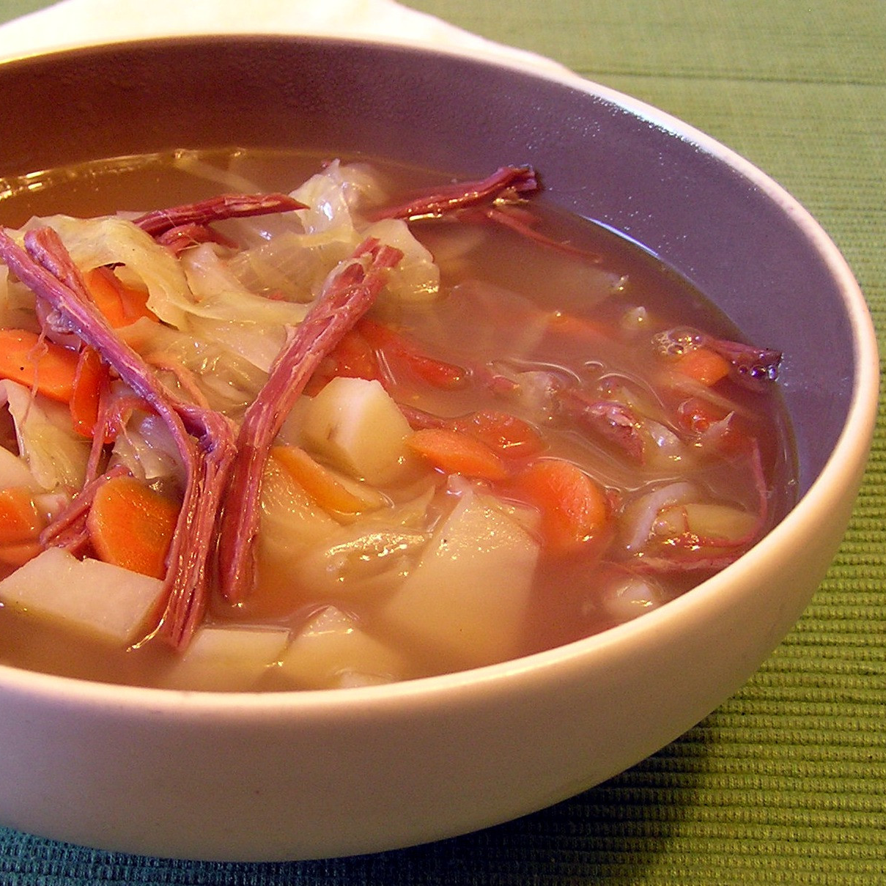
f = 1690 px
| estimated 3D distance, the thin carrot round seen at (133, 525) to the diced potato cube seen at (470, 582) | 4.4 centimetres |
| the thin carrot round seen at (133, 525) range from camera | 21.5 centimetres |
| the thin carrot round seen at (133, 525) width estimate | 1.4 centimetres |
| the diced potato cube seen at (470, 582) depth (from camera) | 21.5 centimetres |
